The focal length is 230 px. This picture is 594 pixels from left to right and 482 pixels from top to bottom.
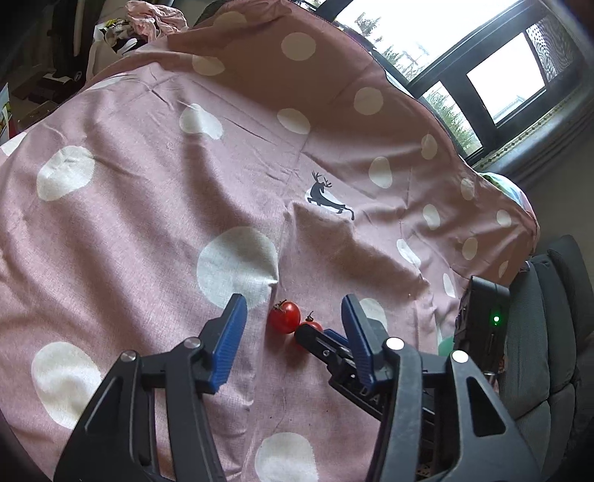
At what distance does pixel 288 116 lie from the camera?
36.5 centimetres

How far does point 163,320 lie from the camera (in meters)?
0.126

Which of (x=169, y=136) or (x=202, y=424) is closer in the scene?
(x=202, y=424)

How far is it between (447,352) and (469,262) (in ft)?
1.290

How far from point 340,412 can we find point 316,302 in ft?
0.398

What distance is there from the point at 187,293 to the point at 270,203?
4.54 inches

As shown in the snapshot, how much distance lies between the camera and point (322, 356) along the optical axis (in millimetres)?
146

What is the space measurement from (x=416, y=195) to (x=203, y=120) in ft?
1.486

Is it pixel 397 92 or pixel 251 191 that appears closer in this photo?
pixel 251 191

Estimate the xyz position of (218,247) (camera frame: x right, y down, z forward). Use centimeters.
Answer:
(-6.6, 0.4, 18.1)

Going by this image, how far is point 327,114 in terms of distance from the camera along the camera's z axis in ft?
1.311

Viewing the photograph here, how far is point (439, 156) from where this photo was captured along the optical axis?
0.488 meters

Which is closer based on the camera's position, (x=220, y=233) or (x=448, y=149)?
(x=220, y=233)

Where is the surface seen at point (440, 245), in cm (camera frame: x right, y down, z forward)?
(36.8, 0.6, 50.8)

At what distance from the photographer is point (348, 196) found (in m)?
0.356

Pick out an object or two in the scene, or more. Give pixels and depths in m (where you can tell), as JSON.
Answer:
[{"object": "green bowl", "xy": [446, 344], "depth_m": 0.292}, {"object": "grey sofa", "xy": [538, 352]}]

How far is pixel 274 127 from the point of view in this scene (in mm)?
329

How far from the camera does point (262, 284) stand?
0.169 metres
